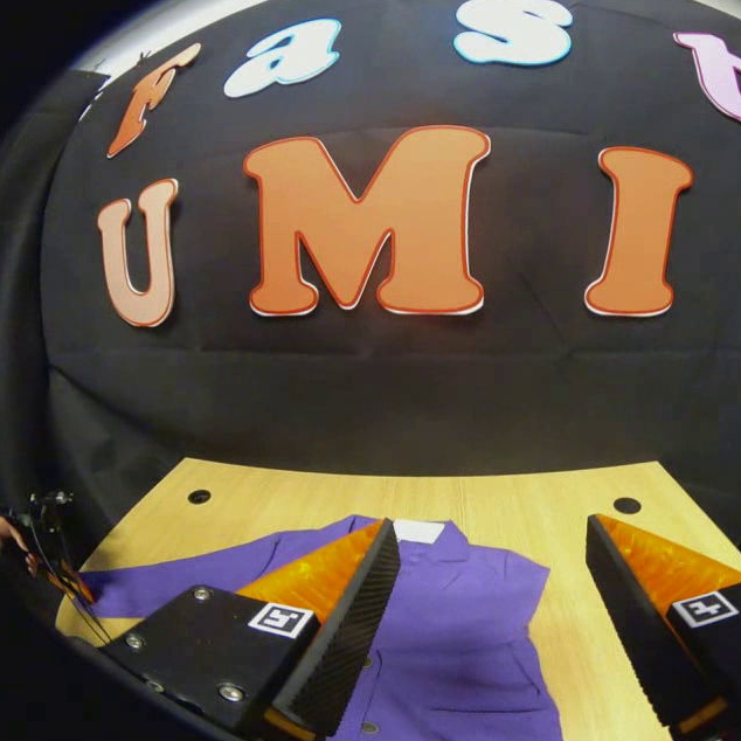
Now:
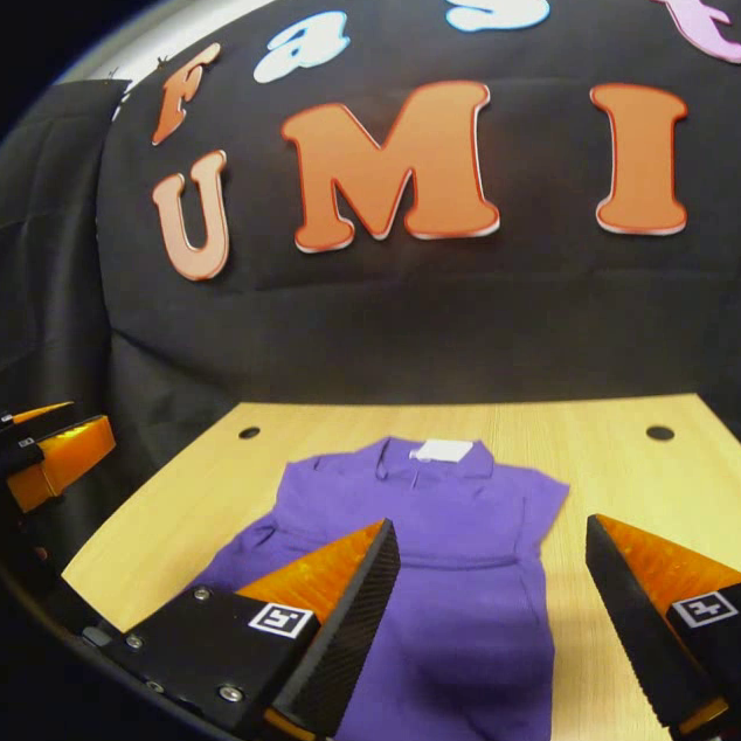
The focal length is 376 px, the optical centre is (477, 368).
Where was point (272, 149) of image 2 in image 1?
[232, 184]
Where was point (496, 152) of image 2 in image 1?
[487, 218]
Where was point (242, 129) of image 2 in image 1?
[200, 153]
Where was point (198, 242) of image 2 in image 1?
[140, 284]
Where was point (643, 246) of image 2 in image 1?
[626, 327]
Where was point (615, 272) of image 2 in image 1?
[594, 353]
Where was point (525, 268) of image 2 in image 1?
[503, 347]
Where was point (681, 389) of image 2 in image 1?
[644, 458]
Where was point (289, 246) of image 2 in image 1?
[242, 305]
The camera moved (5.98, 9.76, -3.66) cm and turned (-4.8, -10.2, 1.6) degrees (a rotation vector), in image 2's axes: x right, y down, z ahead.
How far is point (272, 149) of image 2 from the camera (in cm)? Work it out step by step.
Same point in image 1: (232, 184)
Lens distortion: too large to triangulate
Depth ≈ 47.2 cm
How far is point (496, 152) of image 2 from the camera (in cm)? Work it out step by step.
Same point in image 1: (487, 218)
Lens distortion: too large to triangulate
Depth ≈ 47.5 cm
